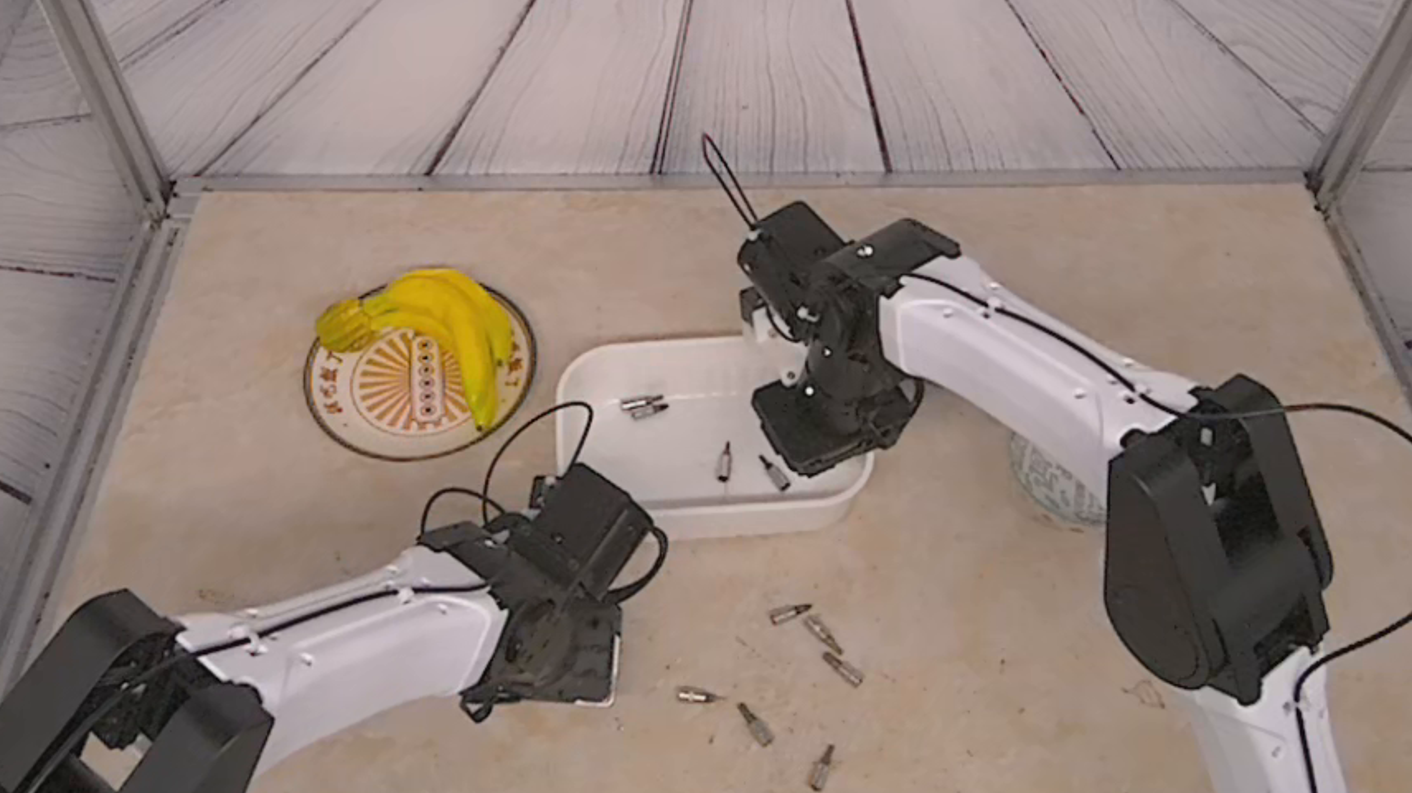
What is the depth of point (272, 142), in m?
1.240
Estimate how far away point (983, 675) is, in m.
0.911
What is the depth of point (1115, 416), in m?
0.593
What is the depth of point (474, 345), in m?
1.017
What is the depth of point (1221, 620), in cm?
56.7
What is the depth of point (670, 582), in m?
0.959
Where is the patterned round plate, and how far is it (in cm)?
(400, 396), 106.4 cm
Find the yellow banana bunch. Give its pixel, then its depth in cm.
(477, 330), 103.3 cm
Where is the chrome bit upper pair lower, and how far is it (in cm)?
(848, 671), 90.3 cm
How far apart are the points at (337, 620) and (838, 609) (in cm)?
48.7
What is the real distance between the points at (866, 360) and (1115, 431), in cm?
17.7
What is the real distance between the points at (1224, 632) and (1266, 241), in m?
0.725
